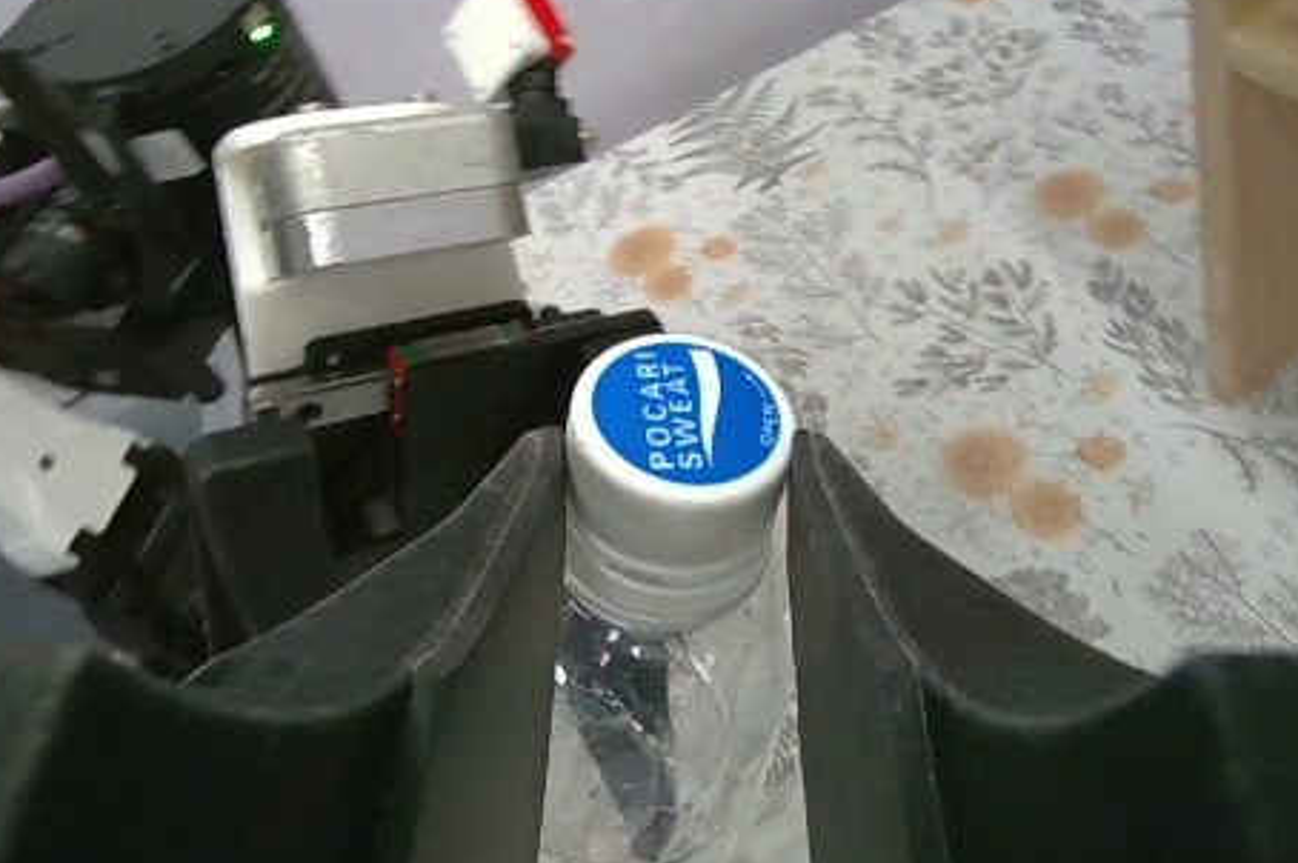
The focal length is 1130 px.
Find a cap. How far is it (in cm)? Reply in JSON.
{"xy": [681, 427], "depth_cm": 14.0}
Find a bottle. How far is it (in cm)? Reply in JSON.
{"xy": [676, 658], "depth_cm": 15.4}
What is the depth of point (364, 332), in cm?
23.1
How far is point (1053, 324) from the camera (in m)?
0.58
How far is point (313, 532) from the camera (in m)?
0.21
